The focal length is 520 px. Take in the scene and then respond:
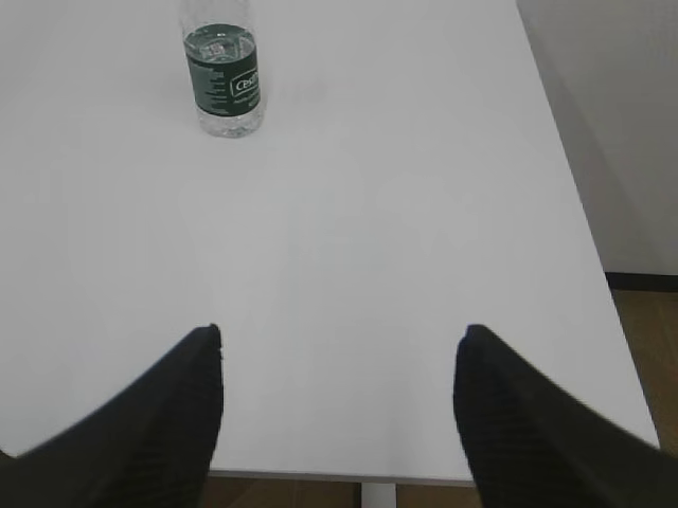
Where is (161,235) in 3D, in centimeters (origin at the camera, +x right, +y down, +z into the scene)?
(-14.2, 0.0, 41.2)

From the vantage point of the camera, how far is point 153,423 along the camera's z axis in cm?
7.8

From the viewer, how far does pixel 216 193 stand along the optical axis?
1.449 feet

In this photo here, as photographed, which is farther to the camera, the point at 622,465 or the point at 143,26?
the point at 143,26

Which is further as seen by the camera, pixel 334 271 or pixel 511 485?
pixel 334 271

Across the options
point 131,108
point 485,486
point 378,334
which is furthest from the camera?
point 131,108

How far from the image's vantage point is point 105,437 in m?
0.074

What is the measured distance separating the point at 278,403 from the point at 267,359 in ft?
0.103

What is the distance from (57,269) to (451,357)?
0.294 meters

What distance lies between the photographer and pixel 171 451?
8.4 centimetres

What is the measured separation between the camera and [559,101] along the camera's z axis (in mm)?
838

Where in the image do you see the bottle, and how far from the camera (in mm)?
(220,73), 423 mm

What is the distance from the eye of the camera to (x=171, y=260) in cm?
39.8

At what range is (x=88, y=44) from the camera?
21.88 inches

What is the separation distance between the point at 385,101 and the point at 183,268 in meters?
0.266

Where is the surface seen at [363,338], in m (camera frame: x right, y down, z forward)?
(0.016, 0.073, 0.368)

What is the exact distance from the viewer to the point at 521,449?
0.083 metres

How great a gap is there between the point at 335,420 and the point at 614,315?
0.732ft
